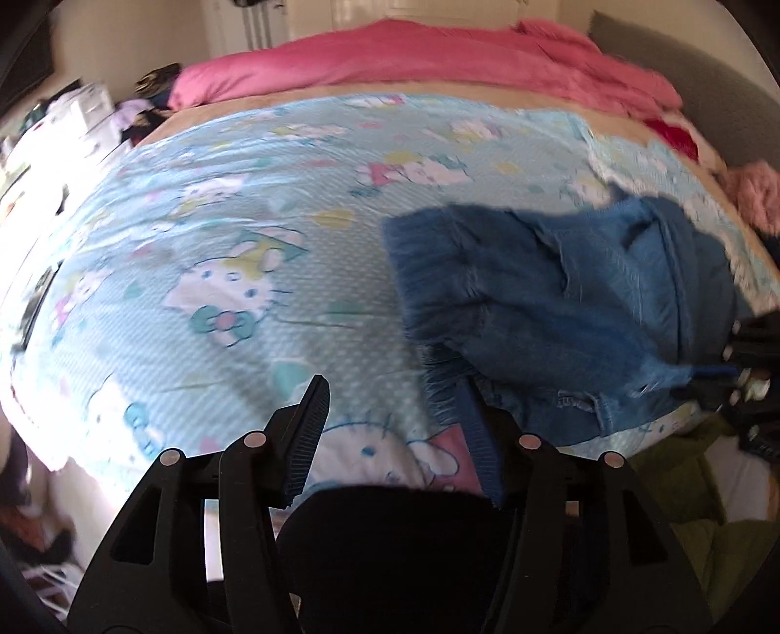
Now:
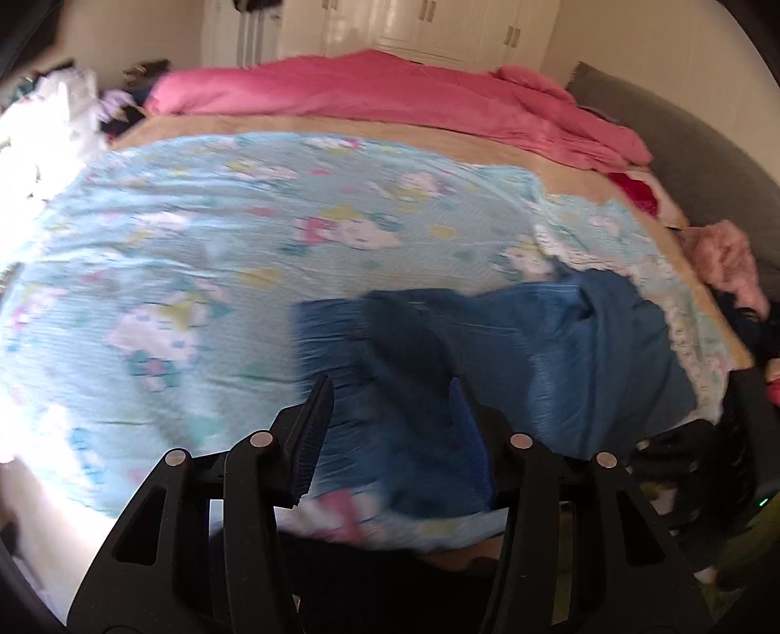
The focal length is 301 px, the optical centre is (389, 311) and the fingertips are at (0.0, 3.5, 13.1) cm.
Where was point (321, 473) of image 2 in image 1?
[433, 406]
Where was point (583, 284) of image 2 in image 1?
[647, 202]
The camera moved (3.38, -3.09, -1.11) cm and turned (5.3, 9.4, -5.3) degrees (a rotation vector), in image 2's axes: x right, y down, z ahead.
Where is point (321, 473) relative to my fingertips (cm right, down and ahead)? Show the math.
Same point in image 1: (433, 406)
Lens distortion: too large to triangulate
Estimated depth ≈ 15.2 cm
Right of the camera ≈ -3.9 cm
Down from the camera ≈ 9.4 cm
From the fingertips = (right, down, depth) - fingertips = (-3.9, 9.4, 15.2) - (0.0, 3.5, 13.1) = (-3.9, 5.9, 2.1) cm
Would the fingertips close on that exact spot? no
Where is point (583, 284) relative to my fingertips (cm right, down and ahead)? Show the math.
Same point in image 1: (647, 202)
Lens distortion: too large to triangulate
Estimated depth ≈ 26.7 cm
Right of the camera ≈ 20.3 cm
Down from the camera ≈ -2.8 cm
From the fingertips = (right, down, depth) - fingertips = (20.3, -2.8, 26.7) - (0.0, 3.5, 13.1) = (20.3, -6.3, 13.6) cm
Would the fingertips close on that exact spot? no
